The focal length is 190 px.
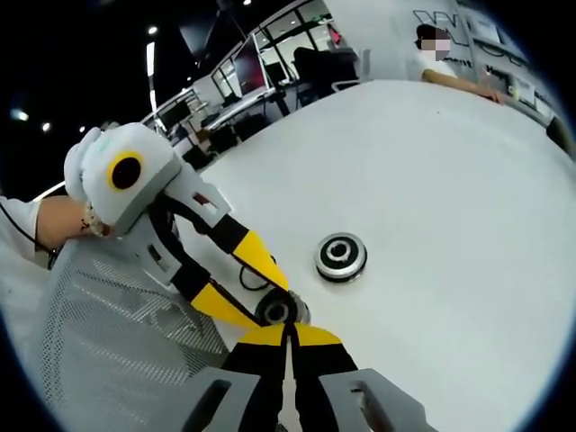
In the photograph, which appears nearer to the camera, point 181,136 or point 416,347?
point 416,347

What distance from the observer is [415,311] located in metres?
0.11

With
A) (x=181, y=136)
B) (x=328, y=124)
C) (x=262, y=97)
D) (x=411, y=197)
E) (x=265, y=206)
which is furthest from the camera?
(x=181, y=136)

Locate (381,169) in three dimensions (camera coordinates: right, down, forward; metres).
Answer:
(0.122, -0.080, 0.225)

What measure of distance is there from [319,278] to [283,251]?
0.170ft

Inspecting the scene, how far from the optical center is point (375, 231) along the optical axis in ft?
0.56

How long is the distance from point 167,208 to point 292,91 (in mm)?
1995

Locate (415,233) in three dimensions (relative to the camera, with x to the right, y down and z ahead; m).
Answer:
(0.117, 0.004, 0.151)

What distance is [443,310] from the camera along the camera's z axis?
0.10m

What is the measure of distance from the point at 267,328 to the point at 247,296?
0.09 m

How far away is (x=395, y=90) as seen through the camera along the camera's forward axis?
19.83 inches

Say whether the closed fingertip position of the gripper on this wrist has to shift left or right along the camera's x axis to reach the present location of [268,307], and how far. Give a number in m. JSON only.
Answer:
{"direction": "left", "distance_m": 0.020}

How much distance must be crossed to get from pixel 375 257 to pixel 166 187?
7.27 inches

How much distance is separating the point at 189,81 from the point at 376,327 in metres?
5.27

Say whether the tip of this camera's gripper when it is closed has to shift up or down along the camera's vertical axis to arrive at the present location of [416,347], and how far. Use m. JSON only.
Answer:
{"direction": "down", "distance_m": 0.021}

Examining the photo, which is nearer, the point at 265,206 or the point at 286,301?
the point at 286,301

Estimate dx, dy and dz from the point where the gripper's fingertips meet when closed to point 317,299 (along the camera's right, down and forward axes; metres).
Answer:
(0.019, -0.004, 0.024)

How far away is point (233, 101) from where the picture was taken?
147.24 inches

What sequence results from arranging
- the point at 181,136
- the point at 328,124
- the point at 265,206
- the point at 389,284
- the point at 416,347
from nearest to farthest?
1. the point at 416,347
2. the point at 389,284
3. the point at 265,206
4. the point at 328,124
5. the point at 181,136

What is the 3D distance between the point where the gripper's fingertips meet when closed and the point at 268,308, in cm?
2.3

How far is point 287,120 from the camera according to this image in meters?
0.55

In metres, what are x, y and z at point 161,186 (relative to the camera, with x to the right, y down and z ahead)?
(-0.100, -0.033, 0.122)

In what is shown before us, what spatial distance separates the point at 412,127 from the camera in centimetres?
27.6

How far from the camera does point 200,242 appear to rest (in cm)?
26.5

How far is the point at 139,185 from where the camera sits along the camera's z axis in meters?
0.10

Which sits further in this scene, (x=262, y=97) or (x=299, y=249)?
(x=262, y=97)

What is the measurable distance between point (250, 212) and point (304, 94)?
1.93 m
